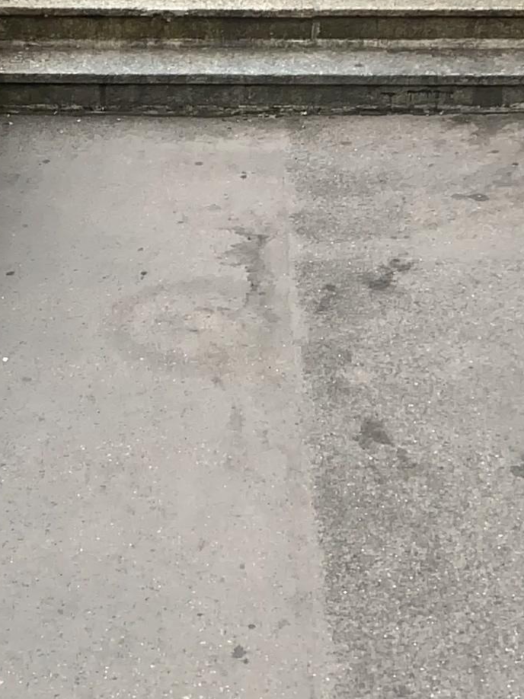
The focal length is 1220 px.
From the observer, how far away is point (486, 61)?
4.82m

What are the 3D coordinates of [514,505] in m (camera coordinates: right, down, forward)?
(0.51, 0.32, 2.53)

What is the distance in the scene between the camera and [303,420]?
280 cm

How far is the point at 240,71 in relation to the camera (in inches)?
186

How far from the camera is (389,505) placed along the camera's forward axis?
2.53 m

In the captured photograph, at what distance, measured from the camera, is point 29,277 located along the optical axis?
3418 mm

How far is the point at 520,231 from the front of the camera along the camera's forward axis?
3.66 m

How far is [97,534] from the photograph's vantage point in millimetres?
2445

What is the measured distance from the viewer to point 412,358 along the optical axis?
304cm

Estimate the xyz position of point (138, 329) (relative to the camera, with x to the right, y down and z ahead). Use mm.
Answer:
(-323, -53, 3169)

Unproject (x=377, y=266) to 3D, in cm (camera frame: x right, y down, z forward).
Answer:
(33, -24, 347)

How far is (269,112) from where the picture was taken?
4.60 metres

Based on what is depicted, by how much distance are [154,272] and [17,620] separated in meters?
1.42
